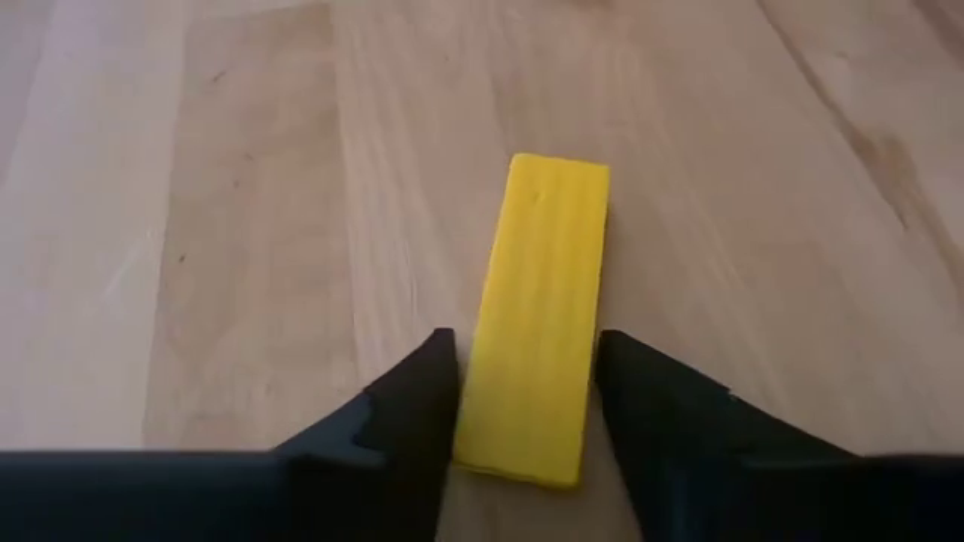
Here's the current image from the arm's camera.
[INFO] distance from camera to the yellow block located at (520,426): 0.087m
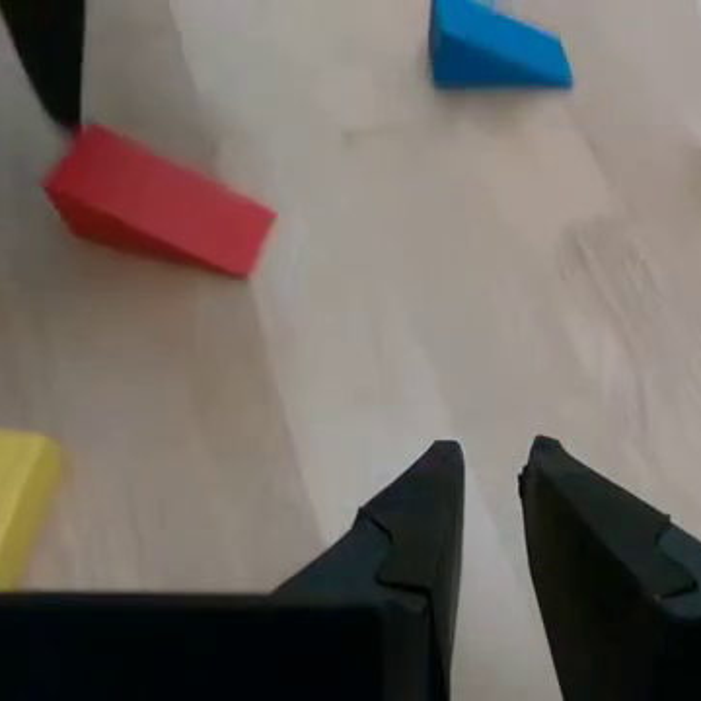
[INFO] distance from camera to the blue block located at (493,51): 0.248m
